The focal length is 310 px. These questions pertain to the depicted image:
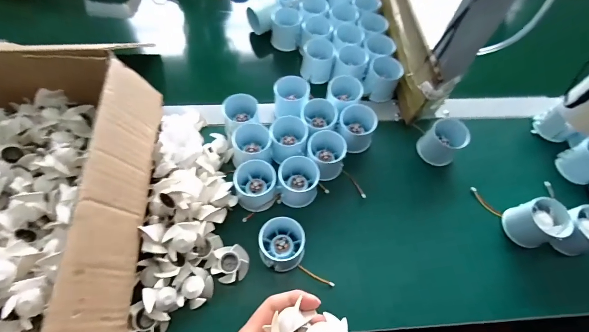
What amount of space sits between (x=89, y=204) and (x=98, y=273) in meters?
0.065

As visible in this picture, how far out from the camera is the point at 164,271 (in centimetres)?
35.0

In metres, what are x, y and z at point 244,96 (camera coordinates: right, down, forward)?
(-0.073, -0.099, 0.445)

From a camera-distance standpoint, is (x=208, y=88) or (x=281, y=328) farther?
(x=208, y=88)

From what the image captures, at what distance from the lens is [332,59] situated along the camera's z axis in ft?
1.707

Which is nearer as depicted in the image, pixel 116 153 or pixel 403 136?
pixel 116 153

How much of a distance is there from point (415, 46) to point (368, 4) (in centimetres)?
16.4

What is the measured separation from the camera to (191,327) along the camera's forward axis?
36.1cm

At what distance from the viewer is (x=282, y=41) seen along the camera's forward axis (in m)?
0.572

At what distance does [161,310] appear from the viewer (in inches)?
13.27

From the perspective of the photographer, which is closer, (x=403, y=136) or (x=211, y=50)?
(x=403, y=136)

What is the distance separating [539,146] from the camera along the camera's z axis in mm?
510

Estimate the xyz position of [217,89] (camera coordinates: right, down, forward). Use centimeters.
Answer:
(-24.3, -24.3, 97.8)

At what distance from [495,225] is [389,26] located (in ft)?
1.205

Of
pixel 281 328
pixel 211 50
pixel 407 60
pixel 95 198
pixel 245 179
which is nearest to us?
pixel 281 328

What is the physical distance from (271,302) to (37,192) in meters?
0.307

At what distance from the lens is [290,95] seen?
475mm

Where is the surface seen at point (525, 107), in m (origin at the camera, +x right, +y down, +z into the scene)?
(0.396, -0.100, 0.530)

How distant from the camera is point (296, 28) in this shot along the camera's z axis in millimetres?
550

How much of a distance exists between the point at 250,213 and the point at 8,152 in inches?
11.95

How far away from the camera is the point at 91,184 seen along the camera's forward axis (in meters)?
0.300

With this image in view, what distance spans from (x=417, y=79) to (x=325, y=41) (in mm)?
169

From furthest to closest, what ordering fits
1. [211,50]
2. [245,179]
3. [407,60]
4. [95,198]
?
[211,50], [407,60], [245,179], [95,198]
